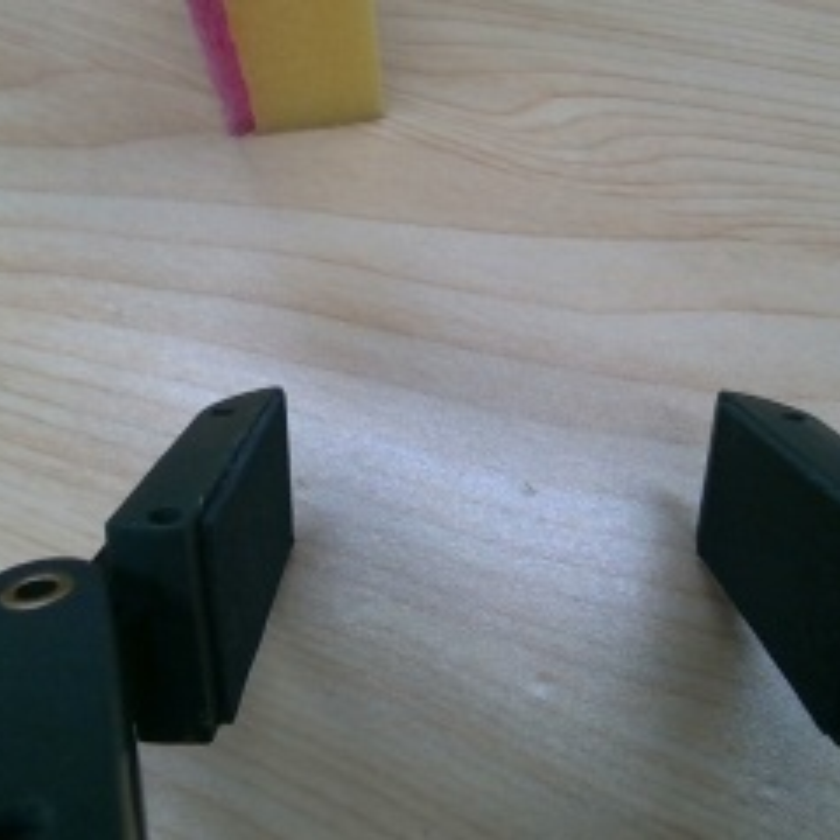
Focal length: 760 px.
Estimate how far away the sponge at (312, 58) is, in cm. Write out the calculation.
Actual span ≈ 3.0 cm
Edge pixels: (213, 68), (377, 53)
Span in pixels = √((377 − 213)² + (68 − 53)²) = 165 px
Depth = focal length × actual span / span in pixels = 760 × 3.0 / 165 = 13.8 cm
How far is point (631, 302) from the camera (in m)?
0.13
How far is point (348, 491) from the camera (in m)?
0.11
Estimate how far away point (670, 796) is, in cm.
9.3
